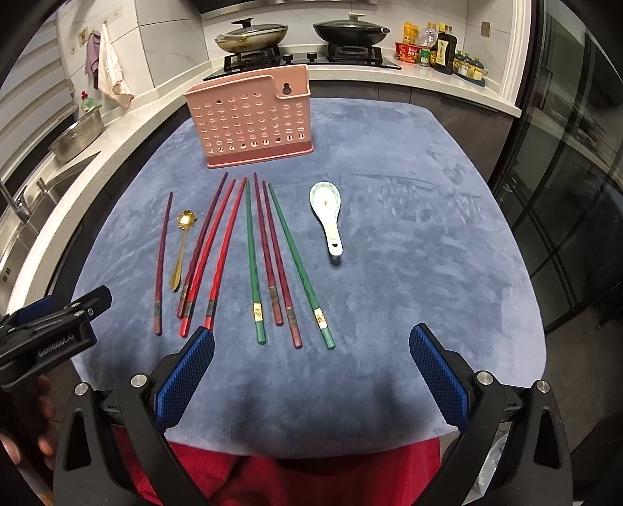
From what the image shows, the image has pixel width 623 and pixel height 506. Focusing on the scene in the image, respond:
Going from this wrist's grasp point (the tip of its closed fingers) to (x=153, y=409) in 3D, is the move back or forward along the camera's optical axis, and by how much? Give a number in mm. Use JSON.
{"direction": "back", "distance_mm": 74}

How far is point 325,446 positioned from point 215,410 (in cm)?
10.2

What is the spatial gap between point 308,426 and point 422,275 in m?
0.188

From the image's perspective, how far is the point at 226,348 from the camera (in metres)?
0.211

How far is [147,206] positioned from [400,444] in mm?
476

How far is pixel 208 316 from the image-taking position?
0.224 metres

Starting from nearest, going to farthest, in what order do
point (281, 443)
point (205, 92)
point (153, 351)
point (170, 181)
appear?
1. point (281, 443)
2. point (153, 351)
3. point (205, 92)
4. point (170, 181)

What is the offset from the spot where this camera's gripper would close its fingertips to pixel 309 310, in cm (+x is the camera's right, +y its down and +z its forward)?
(-0.5, 1.0, 10.1)

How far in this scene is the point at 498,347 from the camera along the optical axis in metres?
0.187

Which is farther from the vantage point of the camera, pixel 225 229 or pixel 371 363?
pixel 225 229

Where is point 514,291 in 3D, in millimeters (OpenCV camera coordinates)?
(249, 37, 220)

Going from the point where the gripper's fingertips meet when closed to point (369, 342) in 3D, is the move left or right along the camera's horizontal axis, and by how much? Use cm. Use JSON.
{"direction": "right", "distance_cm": 5.1}

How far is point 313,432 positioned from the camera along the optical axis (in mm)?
165

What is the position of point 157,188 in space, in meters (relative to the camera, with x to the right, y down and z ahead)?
(-0.285, -0.135, 0.363)

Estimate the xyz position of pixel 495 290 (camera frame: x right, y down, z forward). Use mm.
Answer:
(215, 34, 223)

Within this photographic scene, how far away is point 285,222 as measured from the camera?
0.293 metres

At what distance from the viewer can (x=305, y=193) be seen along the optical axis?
1.054 ft

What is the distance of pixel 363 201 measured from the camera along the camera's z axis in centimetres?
30.7

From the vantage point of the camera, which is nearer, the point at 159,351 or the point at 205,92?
the point at 159,351

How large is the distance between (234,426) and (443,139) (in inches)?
23.33

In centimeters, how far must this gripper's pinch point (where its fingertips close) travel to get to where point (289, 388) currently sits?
9.7

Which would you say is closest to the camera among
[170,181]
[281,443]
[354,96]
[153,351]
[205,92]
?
[281,443]

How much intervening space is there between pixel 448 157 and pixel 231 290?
0.432 meters

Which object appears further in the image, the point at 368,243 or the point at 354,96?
the point at 354,96

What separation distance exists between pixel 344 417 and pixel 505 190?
1472 mm

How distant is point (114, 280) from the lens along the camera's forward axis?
0.850 ft

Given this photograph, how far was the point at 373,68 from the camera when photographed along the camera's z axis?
633mm
